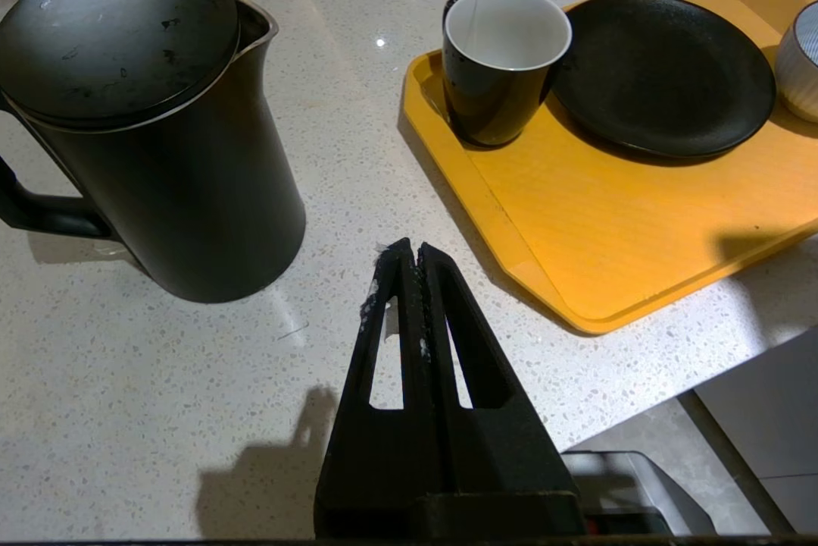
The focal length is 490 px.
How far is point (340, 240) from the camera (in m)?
0.392
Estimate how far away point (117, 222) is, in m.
0.294
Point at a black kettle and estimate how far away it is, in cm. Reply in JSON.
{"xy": [124, 76], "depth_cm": 22.0}
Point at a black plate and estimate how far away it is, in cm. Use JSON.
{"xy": [663, 82], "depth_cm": 44.1}
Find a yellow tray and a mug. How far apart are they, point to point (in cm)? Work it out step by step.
Yellow tray: at (613, 232), depth ~ 38.7 cm
Mug: at (505, 35), depth ~ 39.2 cm
Offset in the image plane ~ 18.2 cm
Depth offset = 39.2 - 38.7 = 0.5 cm
Straight-line distance = sqrt(offset in the image plane**2 + depth offset**2) = sqrt(18.2**2 + 0.5**2) = 18.2 cm
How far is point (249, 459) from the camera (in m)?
0.322
